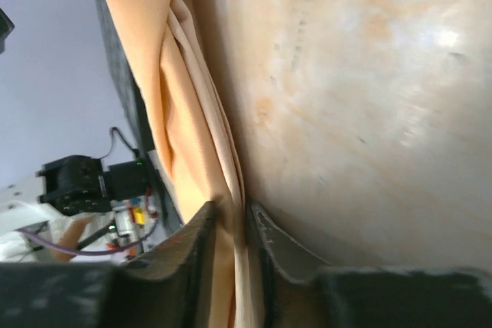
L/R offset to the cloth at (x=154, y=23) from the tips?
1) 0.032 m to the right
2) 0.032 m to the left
2
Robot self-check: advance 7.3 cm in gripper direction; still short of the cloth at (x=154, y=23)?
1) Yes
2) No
2
